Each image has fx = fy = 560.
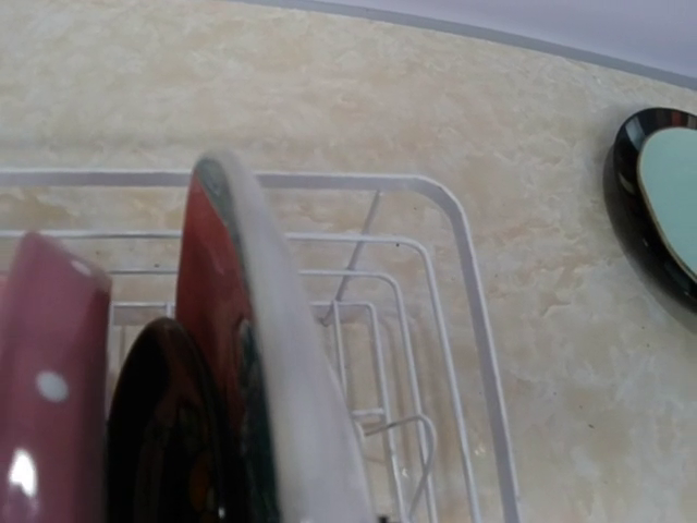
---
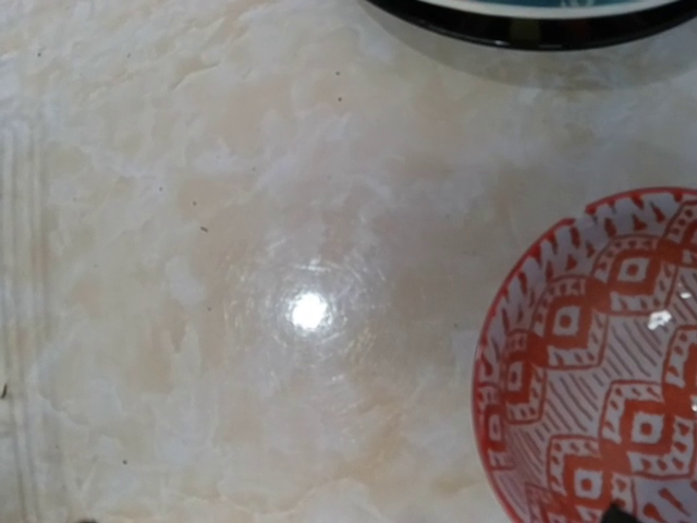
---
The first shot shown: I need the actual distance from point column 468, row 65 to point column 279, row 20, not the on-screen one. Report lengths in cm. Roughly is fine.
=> 17 cm.
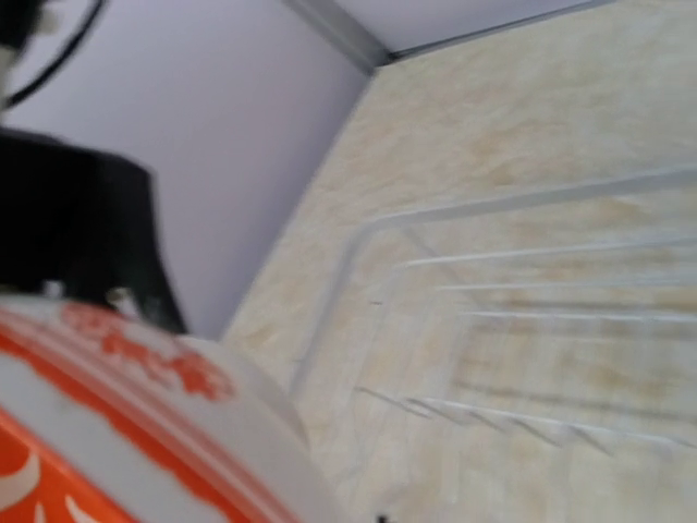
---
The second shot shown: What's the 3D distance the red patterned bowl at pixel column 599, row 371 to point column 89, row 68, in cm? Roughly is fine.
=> 29 cm.
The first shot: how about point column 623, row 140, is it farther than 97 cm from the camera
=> No.
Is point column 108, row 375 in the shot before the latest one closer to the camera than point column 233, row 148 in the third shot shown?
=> Yes.
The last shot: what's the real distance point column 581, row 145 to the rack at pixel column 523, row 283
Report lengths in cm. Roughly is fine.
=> 12 cm.
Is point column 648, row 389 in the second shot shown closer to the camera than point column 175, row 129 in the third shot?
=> Yes.
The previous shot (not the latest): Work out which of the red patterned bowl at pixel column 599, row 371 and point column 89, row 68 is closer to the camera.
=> The red patterned bowl at pixel column 599, row 371.
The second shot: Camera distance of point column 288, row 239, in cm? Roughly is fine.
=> 23 cm.
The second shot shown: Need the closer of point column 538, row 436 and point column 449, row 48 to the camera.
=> Point column 538, row 436.
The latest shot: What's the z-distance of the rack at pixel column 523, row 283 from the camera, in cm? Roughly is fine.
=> 37 cm.
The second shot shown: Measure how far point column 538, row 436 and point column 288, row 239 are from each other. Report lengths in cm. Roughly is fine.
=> 13 cm.
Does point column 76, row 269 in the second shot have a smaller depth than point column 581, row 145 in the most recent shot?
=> Yes.
